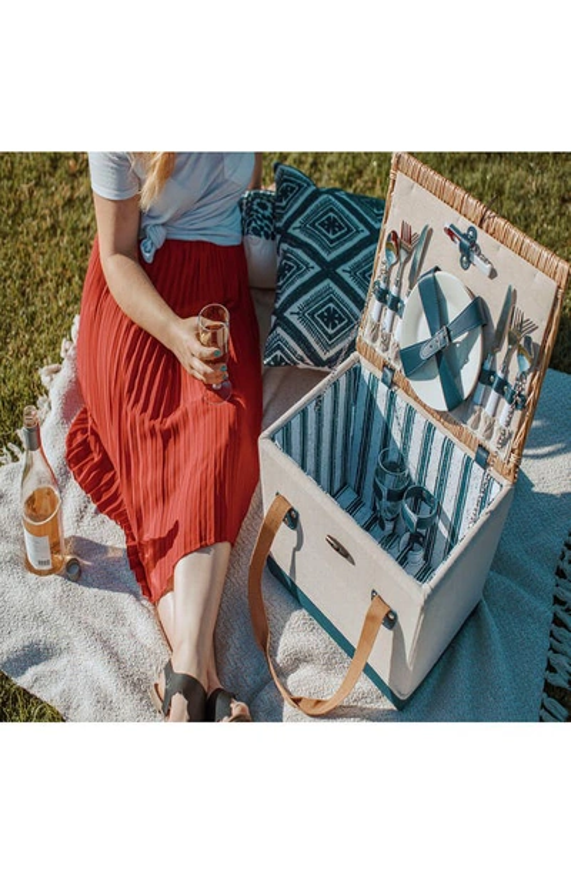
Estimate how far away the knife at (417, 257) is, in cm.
207.4
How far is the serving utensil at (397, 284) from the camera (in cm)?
210.5
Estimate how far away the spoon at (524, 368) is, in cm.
192.9
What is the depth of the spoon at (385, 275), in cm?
216.8
